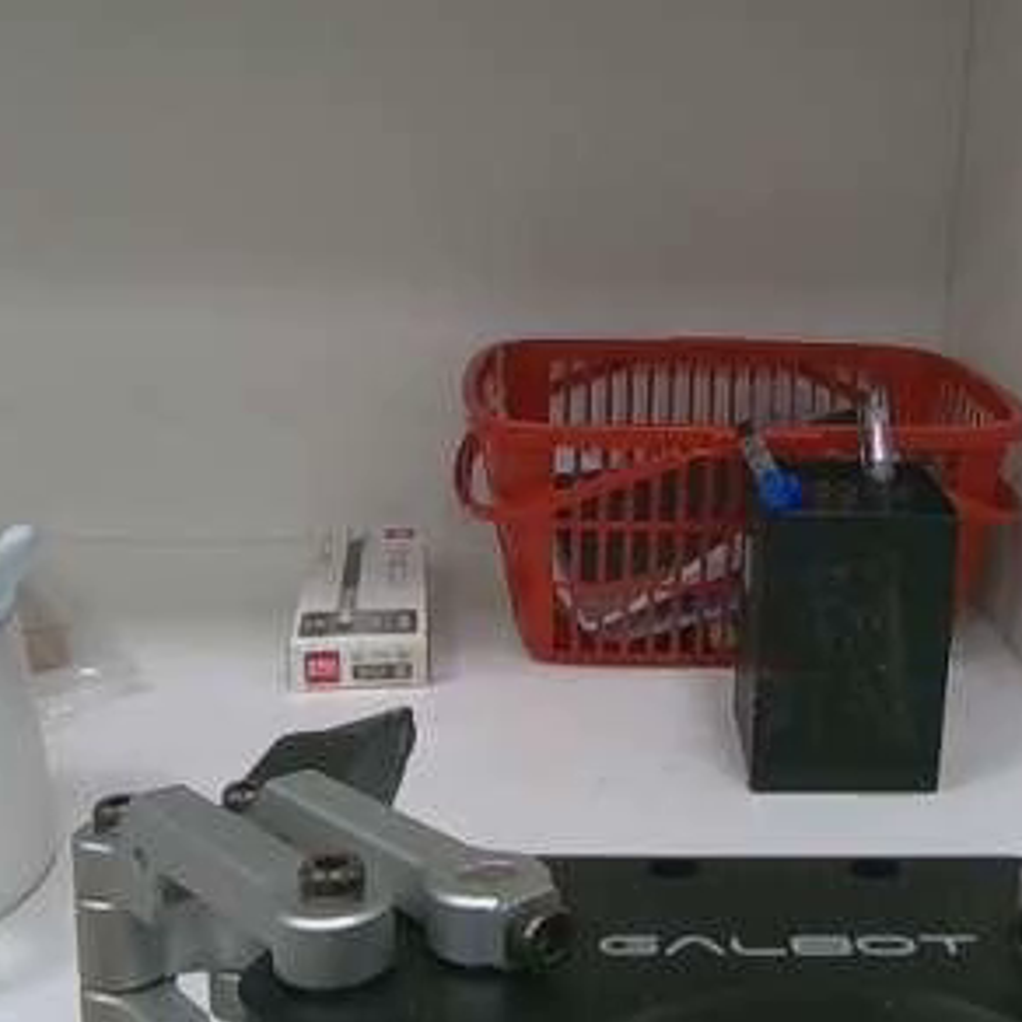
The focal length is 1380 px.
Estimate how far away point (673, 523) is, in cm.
57.8
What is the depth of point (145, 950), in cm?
16.1
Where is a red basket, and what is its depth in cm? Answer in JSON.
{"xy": [614, 502], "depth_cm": 57.2}
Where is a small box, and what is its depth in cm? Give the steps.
Pixel: (358, 621)
Endpoints: (295, 609), (425, 609)
Apparent size = 425 - 295 = 130 px
Physical size ~ 5.6 cm
Distance from the camera = focal length * physical size / apparent size = 1380 * 5.6 / 130 = 59.4 cm
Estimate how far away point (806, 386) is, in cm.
73.5
